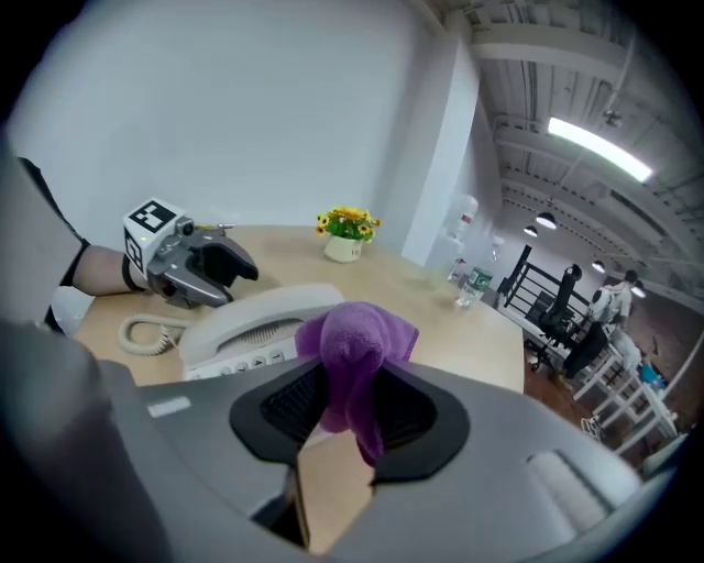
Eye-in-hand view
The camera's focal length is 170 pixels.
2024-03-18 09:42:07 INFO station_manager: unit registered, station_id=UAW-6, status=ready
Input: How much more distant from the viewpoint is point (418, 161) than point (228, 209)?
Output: 0.330 metres.
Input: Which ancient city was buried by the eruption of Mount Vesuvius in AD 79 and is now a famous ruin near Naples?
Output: Pompeii
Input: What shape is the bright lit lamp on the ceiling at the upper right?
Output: A long, thin bar
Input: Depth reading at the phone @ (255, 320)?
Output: 0.148 metres.
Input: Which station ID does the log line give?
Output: The station ID in the log line is UAW-6.
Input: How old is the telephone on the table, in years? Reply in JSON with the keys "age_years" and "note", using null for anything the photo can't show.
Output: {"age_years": null, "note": "The telephone's age can't be told from the photo."}
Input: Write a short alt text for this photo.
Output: A gripper holds a purple cloth above a table with a white telephone and a pot of yellow flowers.
